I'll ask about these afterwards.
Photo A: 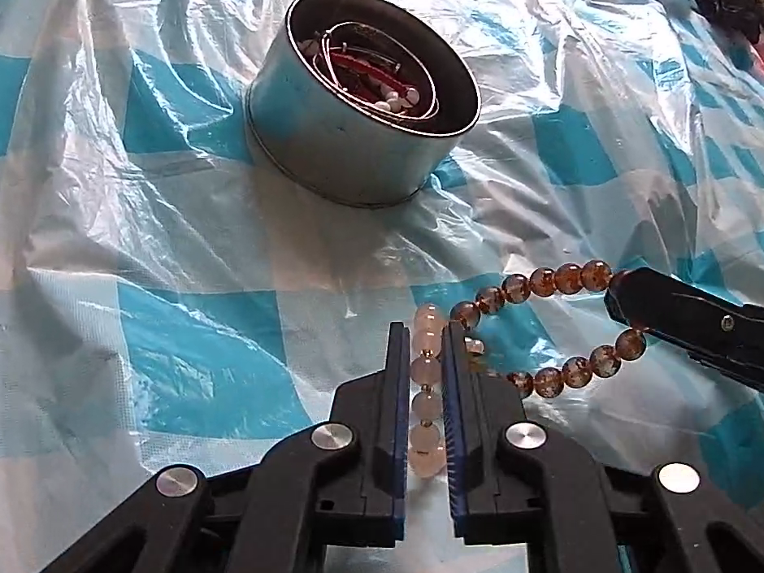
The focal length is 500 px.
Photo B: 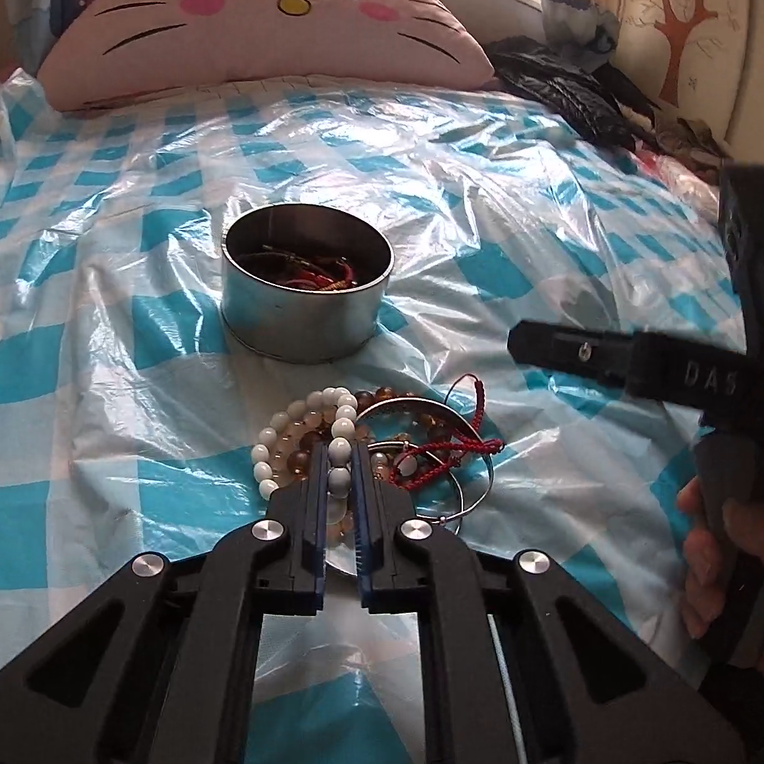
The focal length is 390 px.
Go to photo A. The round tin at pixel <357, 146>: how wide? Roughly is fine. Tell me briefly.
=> 9 centimetres or so.
